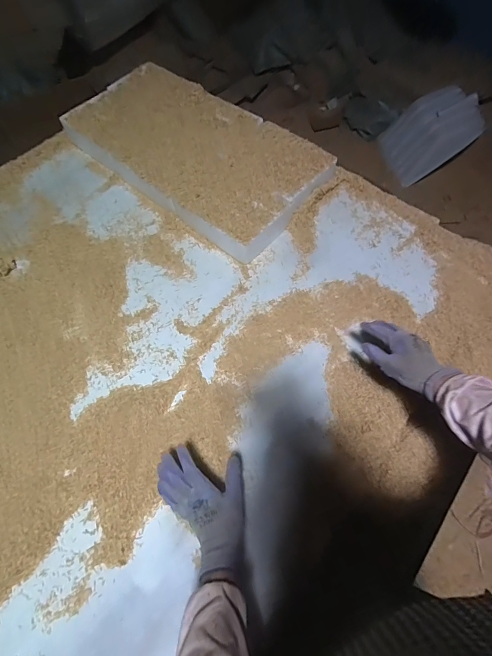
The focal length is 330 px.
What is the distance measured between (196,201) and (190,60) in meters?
2.04

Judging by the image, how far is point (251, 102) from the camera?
227.2 cm

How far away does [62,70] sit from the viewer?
1763 millimetres

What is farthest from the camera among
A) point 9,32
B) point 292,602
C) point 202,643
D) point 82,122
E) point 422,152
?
point 422,152

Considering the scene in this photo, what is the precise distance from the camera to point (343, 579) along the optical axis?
0.54 m

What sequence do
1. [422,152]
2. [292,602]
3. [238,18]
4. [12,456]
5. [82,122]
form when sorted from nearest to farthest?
[292,602]
[12,456]
[82,122]
[422,152]
[238,18]

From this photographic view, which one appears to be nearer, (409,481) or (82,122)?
(409,481)

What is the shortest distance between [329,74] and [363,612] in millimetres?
2624

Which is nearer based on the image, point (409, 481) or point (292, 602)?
point (292, 602)

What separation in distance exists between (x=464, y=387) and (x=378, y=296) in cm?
34.4

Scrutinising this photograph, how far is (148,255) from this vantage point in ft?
2.66

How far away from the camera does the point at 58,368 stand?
68.1 cm

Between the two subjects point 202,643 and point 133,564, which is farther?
point 133,564

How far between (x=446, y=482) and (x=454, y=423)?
0.24 meters

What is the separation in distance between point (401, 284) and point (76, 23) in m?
2.18

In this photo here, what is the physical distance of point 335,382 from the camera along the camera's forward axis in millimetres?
658

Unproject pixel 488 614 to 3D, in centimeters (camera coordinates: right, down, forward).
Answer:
(18.8, 22.2, 25.7)

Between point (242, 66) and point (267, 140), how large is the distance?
1.88 metres

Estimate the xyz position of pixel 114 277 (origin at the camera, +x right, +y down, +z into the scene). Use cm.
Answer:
(-30.8, -11.8, 77.8)

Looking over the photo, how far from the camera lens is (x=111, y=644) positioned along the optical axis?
1.614ft

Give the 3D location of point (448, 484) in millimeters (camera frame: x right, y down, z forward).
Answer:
(371, 285, 606)

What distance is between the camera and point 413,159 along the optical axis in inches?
75.35

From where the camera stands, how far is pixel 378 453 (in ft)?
1.93
